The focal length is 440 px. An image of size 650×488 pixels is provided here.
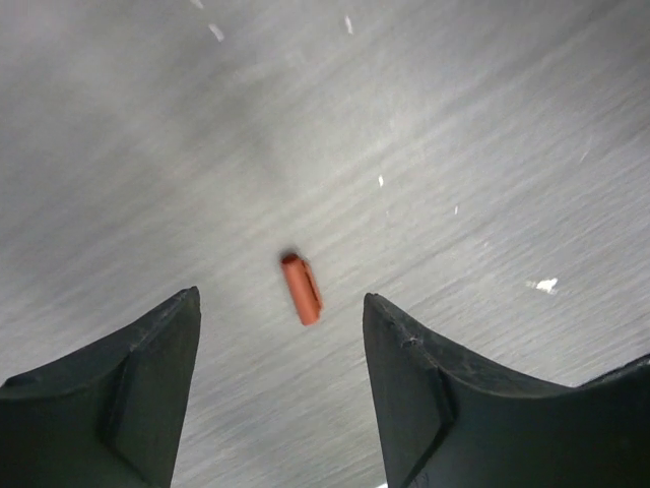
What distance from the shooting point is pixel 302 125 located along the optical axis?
0.205m

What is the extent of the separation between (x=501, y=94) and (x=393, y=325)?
15.1 centimetres

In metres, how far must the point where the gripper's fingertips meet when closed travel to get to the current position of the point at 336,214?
0.090

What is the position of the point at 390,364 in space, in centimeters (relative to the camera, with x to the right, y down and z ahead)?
(1.6, 3.0, 11.1)

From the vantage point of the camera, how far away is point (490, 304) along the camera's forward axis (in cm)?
27.4

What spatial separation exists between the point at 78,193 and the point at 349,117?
0.135 meters

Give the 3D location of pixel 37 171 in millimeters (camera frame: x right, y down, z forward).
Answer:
(-136, -34, 195)

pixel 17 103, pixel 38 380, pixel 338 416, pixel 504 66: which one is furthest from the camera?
pixel 338 416

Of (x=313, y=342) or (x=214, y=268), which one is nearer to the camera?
(x=214, y=268)

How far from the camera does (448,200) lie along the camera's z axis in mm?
235

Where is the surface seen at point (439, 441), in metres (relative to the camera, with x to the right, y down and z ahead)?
(0.020, 0.034, 0.077)

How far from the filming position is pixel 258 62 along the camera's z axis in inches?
7.43

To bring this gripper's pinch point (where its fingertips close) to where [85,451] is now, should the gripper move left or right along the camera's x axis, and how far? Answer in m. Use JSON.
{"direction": "left", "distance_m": 0.020}

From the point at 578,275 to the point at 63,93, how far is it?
0.291 m

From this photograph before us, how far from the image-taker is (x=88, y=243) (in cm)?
21.6

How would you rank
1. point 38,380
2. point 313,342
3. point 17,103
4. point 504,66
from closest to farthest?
point 38,380 → point 17,103 → point 504,66 → point 313,342

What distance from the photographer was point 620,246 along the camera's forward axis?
266mm

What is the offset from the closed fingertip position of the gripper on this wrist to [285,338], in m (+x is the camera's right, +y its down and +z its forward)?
(-0.008, 0.038, 0.115)

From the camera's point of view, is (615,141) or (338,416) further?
(338,416)

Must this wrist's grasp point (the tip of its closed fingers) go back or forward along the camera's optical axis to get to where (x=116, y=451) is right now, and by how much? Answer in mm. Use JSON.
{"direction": "back", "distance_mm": 76}

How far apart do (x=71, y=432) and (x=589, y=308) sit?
0.304 meters

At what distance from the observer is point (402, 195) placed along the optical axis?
23.0cm

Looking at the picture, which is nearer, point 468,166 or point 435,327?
point 468,166

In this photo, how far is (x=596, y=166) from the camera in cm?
23.8

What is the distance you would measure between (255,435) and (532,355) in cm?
19.4

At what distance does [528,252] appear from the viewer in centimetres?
25.8

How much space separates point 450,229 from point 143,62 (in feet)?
0.565
